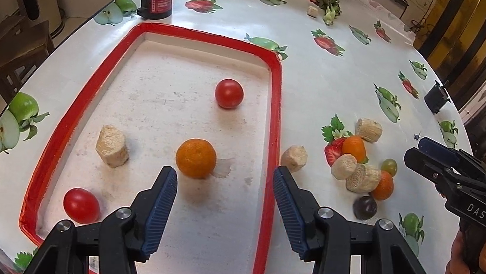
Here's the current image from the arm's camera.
Q: Is the list [the orange at pixel (196, 157), the green fruit at pixel (390, 166)] already sorted by image x from largest to smallest, with x growing rightward?
A: no
Q: Would you be wrong to say the green fruit at pixel (390, 166) is in neither the centre nor the left of the picture?
A: no
